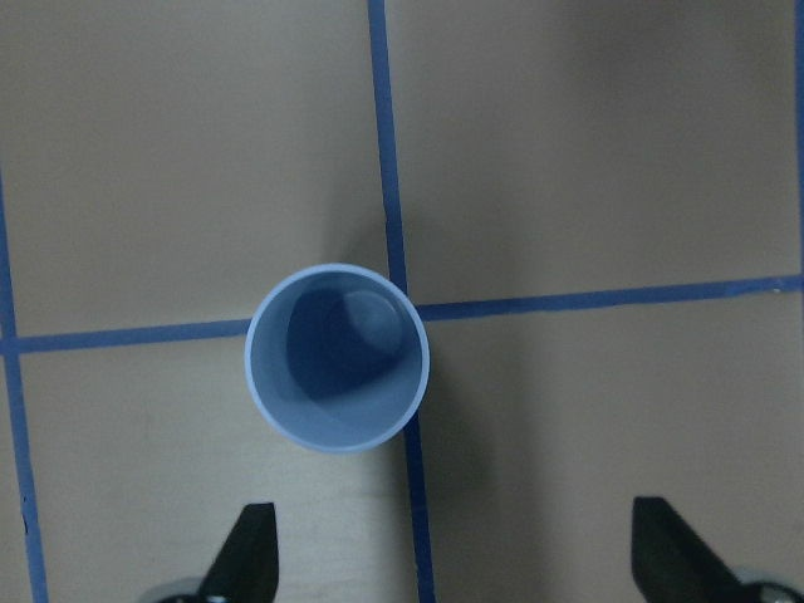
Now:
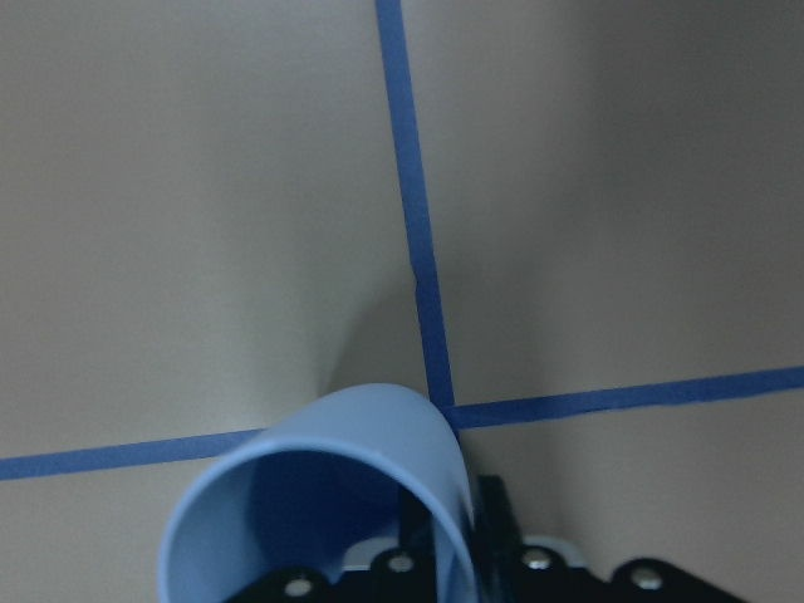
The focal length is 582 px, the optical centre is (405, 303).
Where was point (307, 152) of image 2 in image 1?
[315, 124]
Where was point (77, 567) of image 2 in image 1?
[121, 423]
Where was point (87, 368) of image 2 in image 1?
[143, 271]
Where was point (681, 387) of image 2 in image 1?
[564, 299]
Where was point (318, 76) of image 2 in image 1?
[326, 72]
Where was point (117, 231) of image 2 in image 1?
[174, 172]
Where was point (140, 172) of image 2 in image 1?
[194, 131]
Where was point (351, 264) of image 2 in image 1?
[342, 204]
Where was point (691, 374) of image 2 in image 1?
[570, 291]
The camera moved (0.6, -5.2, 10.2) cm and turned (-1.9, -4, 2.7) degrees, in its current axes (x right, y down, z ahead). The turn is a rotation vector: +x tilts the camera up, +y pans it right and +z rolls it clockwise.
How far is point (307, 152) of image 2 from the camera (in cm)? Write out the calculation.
In image 1: (315, 124)
Lens distortion: small
Corrected for the turn = (315, 124) rotated by (1.9, 4, -2.7) degrees = (347, 108)
Parallax in y = 108 - 152 = -44 px
Pixels from centre = 108 - 303 = -195 px
Depth = (focal length * move down - pixels from centre * move ahead) / parallax = (582 * (-5.2) - (-195) * 10.2) / (-44) = (-3026.4 - (-1989)) / (-44) = -1037.4 / (-44) = 23.6 cm
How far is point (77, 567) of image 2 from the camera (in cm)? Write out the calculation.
In image 1: (121, 423)
Lens distortion: small
Corrected for the turn = (121, 423) rotated by (1.9, 4, -2.7) degrees = (177, 411)
Parallax in y = 411 - 567 = -156 px
Pixels from centre = 411 - 303 = 108 px
Depth = (focal length * move down - pixels from centre * move ahead) / parallax = (582 * (-5.2) - 108 * 10.2) / (-156) = (-3026.4 - 1101.6) / (-156) = -4128 / (-156) = 26.5 cm
